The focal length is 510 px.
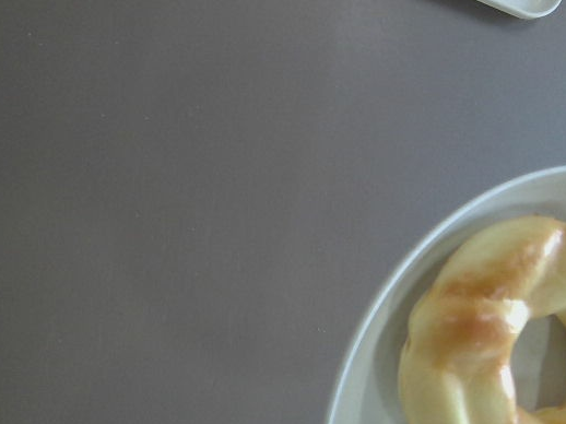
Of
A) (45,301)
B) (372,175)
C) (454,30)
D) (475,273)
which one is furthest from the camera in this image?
(454,30)

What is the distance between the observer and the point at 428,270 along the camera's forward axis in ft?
0.53

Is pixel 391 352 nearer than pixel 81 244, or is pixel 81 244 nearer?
pixel 391 352

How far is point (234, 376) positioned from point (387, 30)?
26.0 cm

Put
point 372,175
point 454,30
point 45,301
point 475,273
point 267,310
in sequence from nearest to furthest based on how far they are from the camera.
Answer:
1. point 475,273
2. point 45,301
3. point 267,310
4. point 372,175
5. point 454,30

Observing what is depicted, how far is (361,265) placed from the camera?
0.35m

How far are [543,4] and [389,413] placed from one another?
368 mm

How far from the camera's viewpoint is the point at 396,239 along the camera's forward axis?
358 mm

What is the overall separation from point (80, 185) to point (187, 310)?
3.91 inches

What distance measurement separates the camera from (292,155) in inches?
13.37

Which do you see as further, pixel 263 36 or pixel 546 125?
pixel 546 125

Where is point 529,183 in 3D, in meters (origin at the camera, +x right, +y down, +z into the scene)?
(0.082, -0.010, 0.169)

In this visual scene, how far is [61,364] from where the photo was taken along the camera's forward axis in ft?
0.96

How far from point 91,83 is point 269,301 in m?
0.17

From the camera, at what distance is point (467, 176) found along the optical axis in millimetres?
376

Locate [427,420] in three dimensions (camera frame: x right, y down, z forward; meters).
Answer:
(0.044, 0.063, 0.152)

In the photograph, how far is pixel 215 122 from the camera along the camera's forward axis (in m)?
0.33

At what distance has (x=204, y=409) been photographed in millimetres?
315

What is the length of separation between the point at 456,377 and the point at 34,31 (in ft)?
0.96

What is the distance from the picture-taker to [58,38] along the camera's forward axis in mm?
303

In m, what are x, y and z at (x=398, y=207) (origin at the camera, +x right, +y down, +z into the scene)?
(0.081, -0.003, 0.359)

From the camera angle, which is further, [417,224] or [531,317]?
[417,224]
